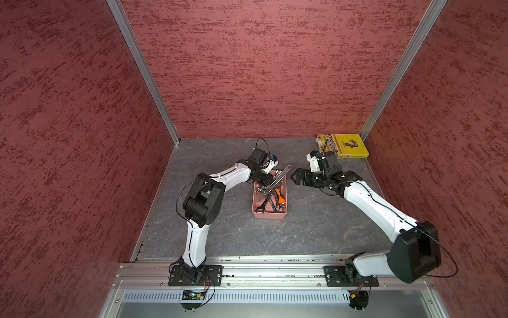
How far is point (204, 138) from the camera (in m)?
1.26
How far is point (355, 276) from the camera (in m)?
0.66
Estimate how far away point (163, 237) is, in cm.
85.2
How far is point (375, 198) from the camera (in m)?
0.52
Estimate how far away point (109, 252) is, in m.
0.72
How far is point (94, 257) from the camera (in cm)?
65.4
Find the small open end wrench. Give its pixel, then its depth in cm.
(237, 207), 94.6 cm
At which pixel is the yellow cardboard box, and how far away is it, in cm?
(347, 146), 115.8 cm
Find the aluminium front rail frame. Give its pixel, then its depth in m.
(268, 286), 0.746 m
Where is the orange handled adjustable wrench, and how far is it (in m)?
(281, 199), 0.893 m
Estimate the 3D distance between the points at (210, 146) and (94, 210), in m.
0.66
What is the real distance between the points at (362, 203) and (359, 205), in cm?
1.8
